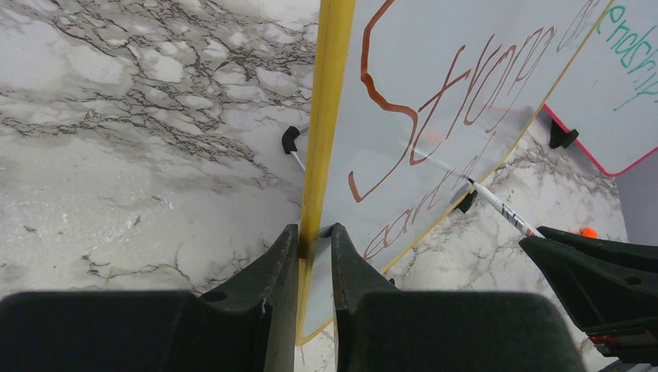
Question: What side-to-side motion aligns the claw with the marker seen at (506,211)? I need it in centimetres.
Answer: 16.4 centimetres right

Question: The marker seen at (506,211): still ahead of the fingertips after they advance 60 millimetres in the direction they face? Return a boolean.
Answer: true

